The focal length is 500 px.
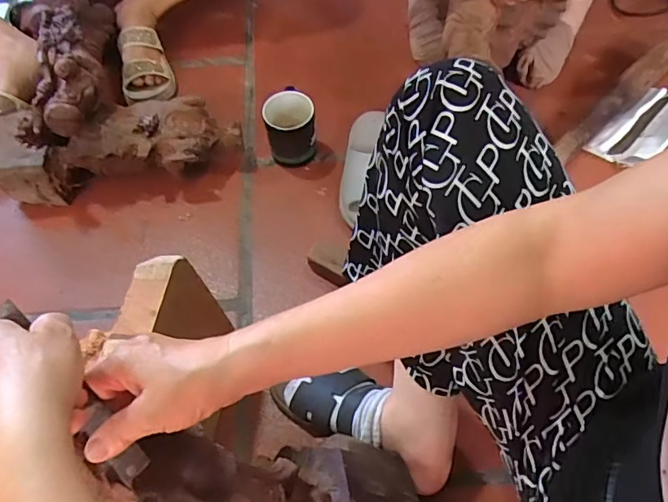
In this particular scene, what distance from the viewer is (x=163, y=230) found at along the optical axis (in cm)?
79.8

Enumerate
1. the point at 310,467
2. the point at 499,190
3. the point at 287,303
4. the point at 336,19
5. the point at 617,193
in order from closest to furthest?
1. the point at 617,193
2. the point at 499,190
3. the point at 310,467
4. the point at 287,303
5. the point at 336,19

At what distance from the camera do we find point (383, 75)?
0.949 m

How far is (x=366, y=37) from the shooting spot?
985mm

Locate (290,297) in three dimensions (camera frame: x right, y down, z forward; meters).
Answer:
(-0.064, 0.067, 0.735)

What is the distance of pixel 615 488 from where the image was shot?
342 mm

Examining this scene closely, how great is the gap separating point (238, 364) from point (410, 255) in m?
0.131

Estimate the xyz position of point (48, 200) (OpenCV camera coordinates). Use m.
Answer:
(-0.451, -0.080, 0.796)

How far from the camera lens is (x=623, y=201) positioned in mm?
259

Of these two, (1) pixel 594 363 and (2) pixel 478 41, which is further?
(2) pixel 478 41

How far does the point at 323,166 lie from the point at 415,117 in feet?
1.417

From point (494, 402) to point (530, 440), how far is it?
1.58 inches

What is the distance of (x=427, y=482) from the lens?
542 mm

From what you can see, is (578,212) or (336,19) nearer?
(578,212)

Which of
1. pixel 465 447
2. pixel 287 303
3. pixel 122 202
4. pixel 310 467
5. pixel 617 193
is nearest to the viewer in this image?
pixel 617 193

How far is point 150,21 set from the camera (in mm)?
932

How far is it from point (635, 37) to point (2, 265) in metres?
1.212

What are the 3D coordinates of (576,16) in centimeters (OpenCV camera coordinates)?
(44.2, -42.8, 92.0)

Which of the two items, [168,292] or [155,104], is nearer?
[168,292]

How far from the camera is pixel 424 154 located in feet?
1.352

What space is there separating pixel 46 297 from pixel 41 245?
92 mm

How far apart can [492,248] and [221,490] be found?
267mm

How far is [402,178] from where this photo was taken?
43.5 centimetres
